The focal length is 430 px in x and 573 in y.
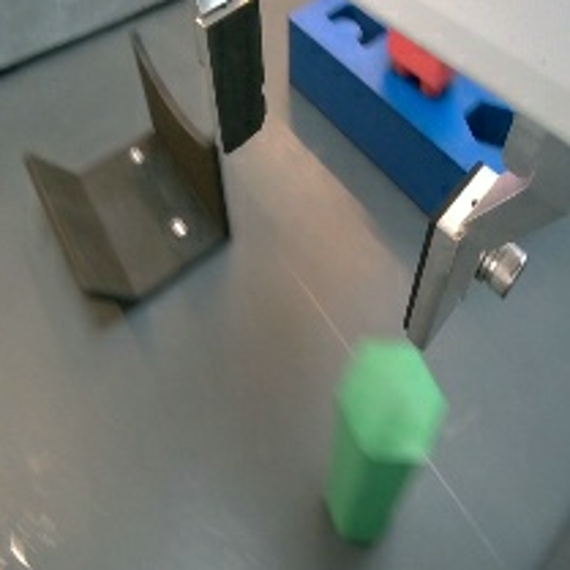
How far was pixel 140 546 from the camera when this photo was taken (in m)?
0.236

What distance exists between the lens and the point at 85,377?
11.16 inches

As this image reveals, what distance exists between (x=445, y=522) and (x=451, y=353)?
0.279 feet

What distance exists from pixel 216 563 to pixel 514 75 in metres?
0.228

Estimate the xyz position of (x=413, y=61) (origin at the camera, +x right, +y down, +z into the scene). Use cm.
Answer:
(9.7, -12.8, 32.0)

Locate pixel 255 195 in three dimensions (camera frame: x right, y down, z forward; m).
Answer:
(-0.024, -0.056, 0.355)

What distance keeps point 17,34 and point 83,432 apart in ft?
1.118

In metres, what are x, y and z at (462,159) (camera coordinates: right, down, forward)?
(0.125, -0.066, 0.295)

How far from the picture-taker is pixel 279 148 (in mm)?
379

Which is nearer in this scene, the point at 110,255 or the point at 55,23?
the point at 110,255

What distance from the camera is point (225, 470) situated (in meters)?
0.253

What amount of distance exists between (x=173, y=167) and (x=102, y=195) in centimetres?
5.8

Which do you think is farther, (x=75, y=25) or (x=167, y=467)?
(x=75, y=25)

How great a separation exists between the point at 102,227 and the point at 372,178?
0.219 meters

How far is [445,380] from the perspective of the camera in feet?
0.902

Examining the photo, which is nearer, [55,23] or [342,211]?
[342,211]

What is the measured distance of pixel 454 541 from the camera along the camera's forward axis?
231 millimetres

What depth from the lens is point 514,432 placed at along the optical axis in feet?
0.845

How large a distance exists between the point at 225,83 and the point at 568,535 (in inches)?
9.64

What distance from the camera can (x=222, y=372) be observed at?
0.927 feet

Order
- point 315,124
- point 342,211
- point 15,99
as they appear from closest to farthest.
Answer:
point 342,211, point 315,124, point 15,99

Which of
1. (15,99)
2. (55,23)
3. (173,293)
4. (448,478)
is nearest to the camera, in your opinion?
(448,478)

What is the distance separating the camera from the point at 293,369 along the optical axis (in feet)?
0.926
